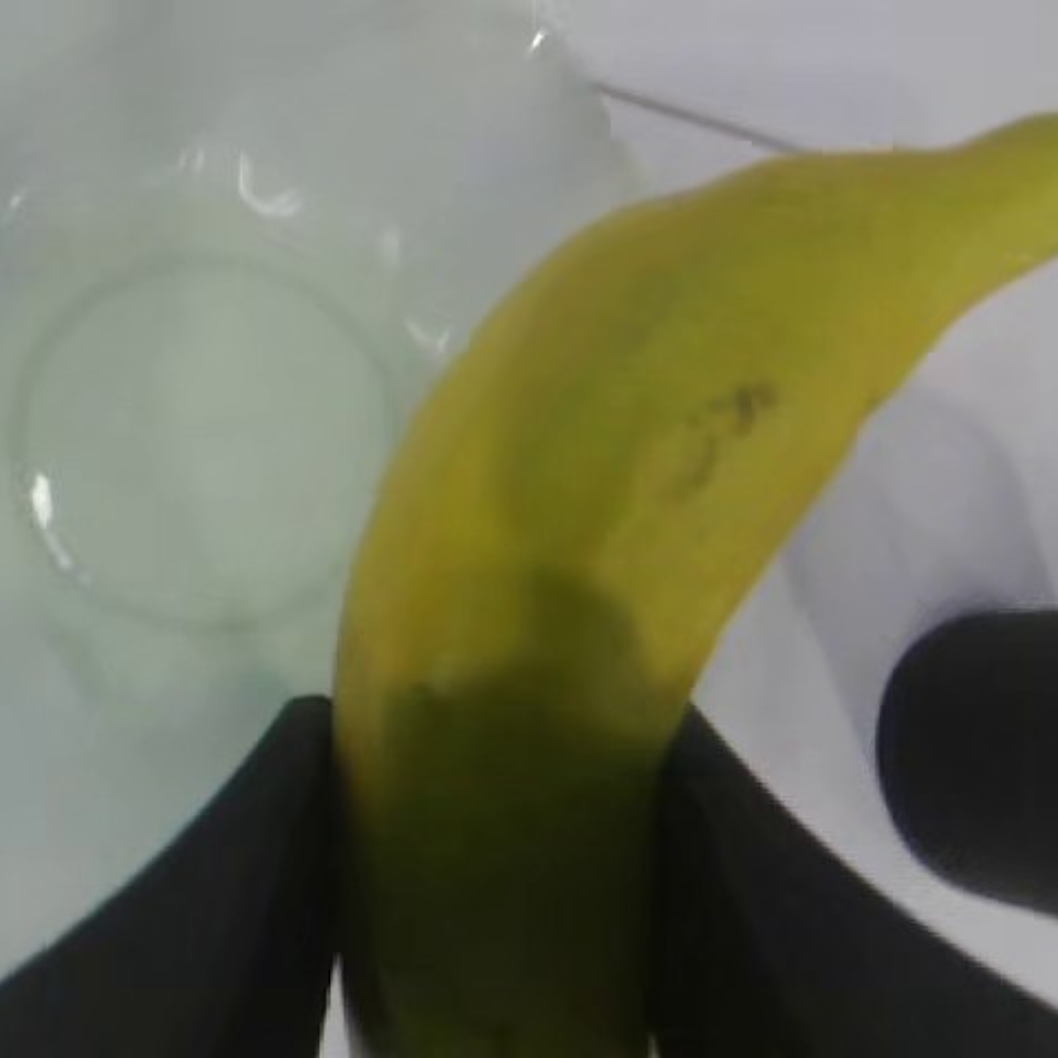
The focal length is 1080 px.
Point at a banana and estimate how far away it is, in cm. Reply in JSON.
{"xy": [646, 530], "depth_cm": 8.7}
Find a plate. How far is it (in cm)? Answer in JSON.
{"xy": [184, 441], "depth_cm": 26.6}
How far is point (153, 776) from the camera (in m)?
0.25
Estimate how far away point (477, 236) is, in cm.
27.1
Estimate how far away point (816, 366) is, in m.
0.09
